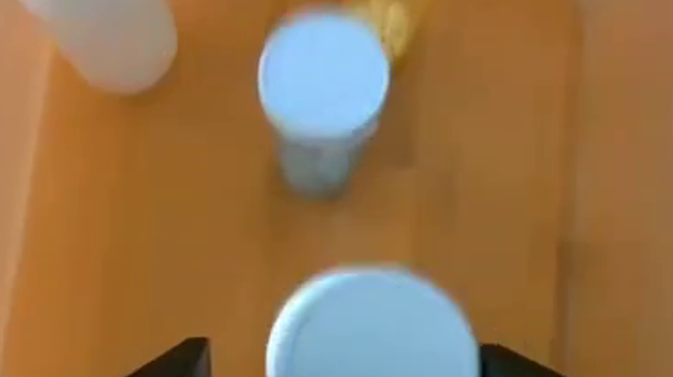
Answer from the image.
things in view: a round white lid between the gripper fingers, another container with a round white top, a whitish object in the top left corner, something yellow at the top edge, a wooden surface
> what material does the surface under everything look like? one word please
wood
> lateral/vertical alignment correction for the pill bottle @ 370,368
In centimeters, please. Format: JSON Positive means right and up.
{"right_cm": 0.2, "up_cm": 0.5}
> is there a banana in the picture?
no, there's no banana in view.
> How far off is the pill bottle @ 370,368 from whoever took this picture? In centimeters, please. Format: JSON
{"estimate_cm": 10.2}
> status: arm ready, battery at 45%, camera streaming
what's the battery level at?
45%
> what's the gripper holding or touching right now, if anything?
looks like a white-lidded container
